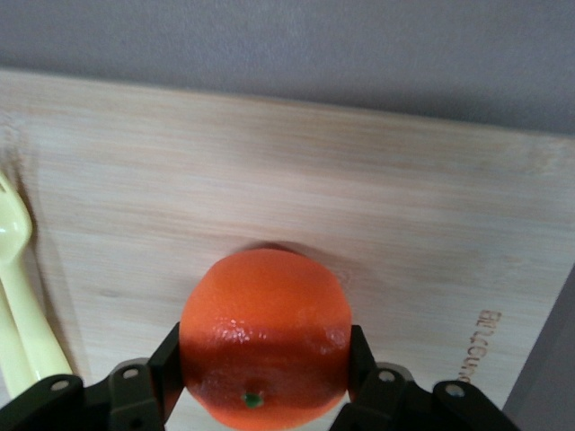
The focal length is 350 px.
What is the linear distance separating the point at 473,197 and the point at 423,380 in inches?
4.20

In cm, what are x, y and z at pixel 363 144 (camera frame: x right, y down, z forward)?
(3.0, -3.1, 14.5)

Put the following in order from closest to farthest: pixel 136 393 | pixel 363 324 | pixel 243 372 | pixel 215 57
pixel 136 393
pixel 243 372
pixel 215 57
pixel 363 324

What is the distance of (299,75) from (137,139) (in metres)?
0.076

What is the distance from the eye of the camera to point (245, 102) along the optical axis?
0.473 feet

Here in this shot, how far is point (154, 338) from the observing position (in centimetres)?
19.5

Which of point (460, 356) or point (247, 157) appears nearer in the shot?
point (247, 157)

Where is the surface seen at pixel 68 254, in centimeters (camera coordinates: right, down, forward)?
(-11.5, 1.8, 17.9)

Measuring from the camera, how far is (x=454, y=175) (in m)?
0.146

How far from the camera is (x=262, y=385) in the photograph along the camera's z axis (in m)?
0.125

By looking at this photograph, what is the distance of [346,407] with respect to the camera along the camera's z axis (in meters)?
0.092

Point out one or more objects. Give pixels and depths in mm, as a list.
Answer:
- pale yellow utensil (19,304): 184 mm

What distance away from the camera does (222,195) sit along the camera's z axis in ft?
0.522

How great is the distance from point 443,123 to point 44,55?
17.7 cm

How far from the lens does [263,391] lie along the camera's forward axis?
0.125 meters

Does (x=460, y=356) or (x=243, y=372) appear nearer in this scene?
(x=243, y=372)

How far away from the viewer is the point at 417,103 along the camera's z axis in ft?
0.489

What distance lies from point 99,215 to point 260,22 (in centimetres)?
11.6
